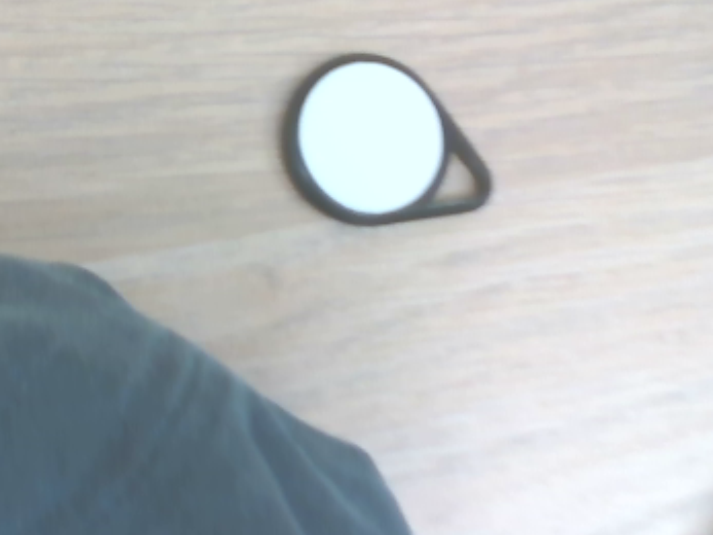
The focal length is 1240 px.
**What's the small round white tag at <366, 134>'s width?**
3.3 centimeters.

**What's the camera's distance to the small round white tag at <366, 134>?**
24.6 centimeters.

